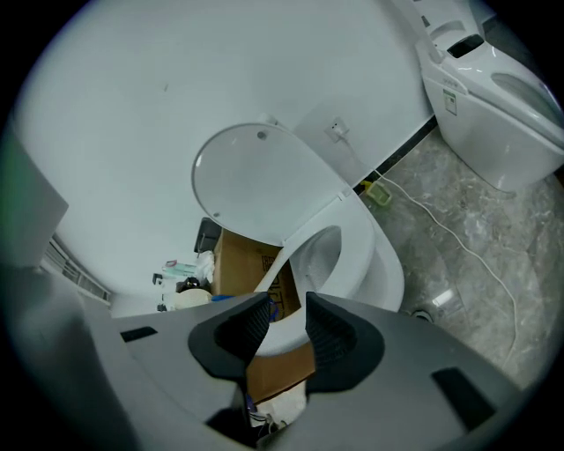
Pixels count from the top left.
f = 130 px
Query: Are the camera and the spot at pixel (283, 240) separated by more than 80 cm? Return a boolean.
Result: false
